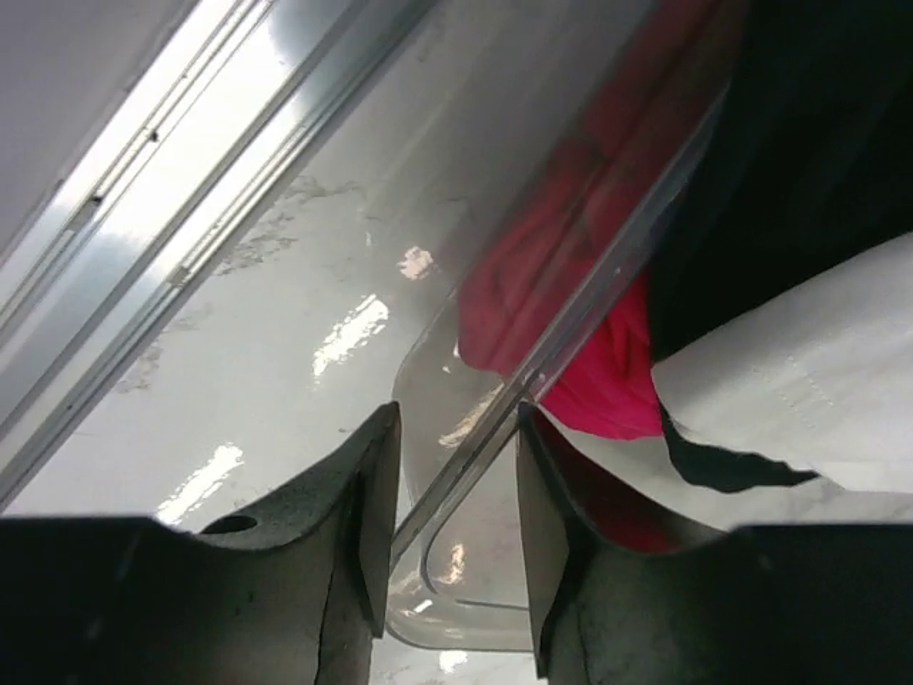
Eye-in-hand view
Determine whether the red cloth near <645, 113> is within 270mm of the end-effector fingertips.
yes
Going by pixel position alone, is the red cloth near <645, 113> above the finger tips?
yes
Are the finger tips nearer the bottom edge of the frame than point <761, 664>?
no
